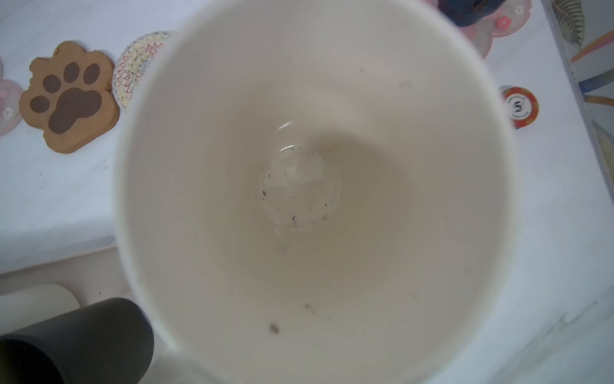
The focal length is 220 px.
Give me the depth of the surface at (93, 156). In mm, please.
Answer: Around 250 mm.
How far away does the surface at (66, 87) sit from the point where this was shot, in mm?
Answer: Around 255 mm.
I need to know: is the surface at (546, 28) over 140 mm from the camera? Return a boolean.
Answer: True
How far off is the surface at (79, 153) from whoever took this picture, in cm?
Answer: Around 25 cm.
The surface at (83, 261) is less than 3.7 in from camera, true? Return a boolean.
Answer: False
